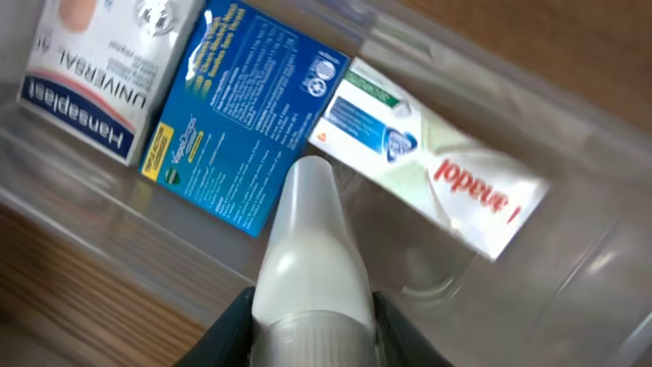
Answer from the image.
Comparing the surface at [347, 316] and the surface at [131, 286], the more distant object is the surface at [131, 286].
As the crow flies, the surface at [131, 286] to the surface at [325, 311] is 0.235 m.
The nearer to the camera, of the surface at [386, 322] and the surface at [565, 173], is the surface at [386, 322].
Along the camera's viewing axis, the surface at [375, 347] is 0.080 m out.
